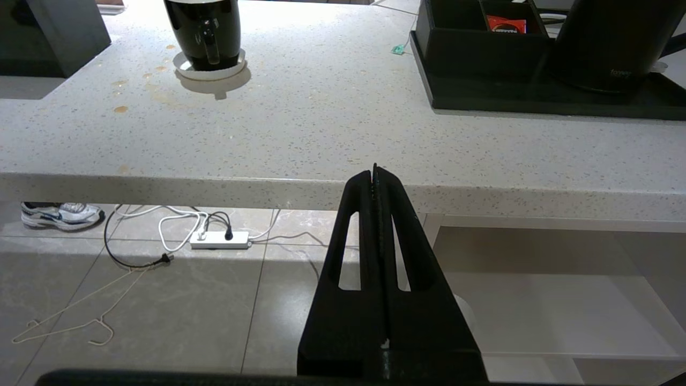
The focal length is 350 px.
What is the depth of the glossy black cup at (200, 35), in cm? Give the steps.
Real span ≈ 7.9 cm
Edges: (175, 35), (239, 35)
Span in the image = 239 - 175 = 64 px
Distance from the camera = focal length · real span / span in the image = 350 · 7.9 / 64 = 43.2 cm
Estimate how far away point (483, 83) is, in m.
0.464
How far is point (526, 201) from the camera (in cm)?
34.1
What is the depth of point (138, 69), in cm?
44.8
